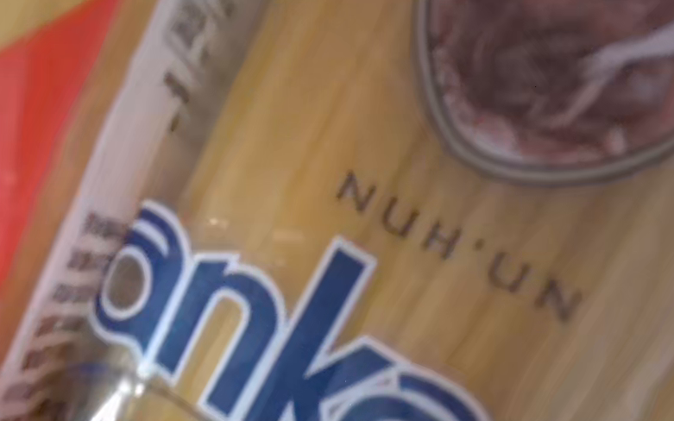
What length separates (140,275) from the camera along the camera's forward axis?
69 mm

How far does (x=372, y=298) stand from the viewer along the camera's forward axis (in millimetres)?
67

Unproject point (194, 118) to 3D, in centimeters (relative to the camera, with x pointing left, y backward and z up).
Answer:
(1.8, -7.3, 1.0)

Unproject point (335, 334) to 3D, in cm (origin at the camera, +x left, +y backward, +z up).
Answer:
(0.0, -6.6, -1.3)

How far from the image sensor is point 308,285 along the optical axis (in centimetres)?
6.7

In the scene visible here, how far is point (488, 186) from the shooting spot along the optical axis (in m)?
0.068

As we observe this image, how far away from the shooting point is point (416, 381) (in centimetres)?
6.5

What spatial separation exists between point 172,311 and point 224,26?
3.3cm

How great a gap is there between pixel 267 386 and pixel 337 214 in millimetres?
20

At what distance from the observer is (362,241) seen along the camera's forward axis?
6.8cm

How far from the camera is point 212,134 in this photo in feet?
0.236

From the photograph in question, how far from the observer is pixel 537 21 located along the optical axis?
7.1 centimetres

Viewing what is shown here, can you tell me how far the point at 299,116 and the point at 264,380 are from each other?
29 mm

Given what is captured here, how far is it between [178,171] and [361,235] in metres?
0.024

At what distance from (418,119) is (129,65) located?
3.2 cm

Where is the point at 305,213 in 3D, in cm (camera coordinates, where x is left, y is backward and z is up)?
(0.4, -6.9, -0.1)

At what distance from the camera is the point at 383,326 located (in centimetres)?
6.6

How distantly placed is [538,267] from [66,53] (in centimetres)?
5.6
